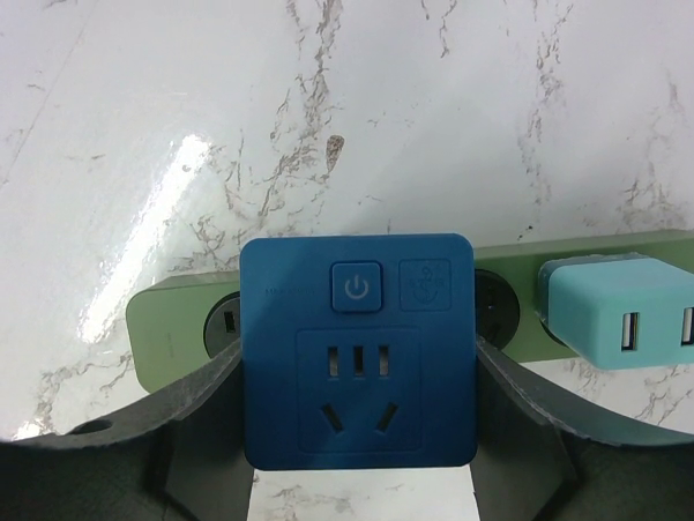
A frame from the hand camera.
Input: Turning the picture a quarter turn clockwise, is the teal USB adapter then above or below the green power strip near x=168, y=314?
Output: Below.
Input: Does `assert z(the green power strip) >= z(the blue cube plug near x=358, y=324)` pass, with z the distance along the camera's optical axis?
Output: Yes.
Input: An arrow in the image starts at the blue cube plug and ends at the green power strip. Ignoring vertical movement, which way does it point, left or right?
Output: Left.
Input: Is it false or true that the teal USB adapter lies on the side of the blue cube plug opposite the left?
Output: True.
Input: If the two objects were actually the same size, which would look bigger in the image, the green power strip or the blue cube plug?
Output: The blue cube plug.
